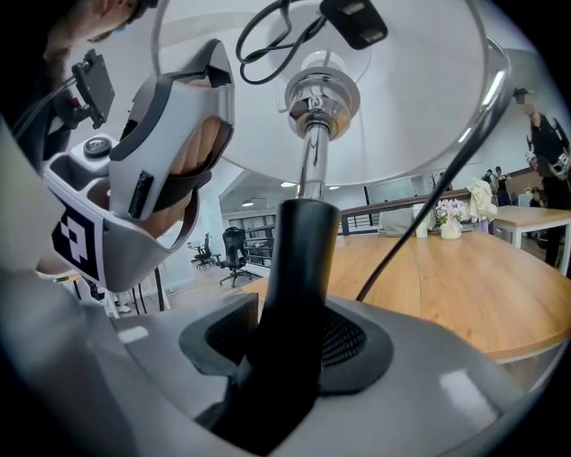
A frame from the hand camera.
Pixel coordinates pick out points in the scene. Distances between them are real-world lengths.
d(the spot at column 400, row 223, the spot at column 376, row 263): 18.0 in
depth at the spot at column 376, row 263: 17.6 in
lens-to-spot at column 400, row 223 distance: 26.9 in
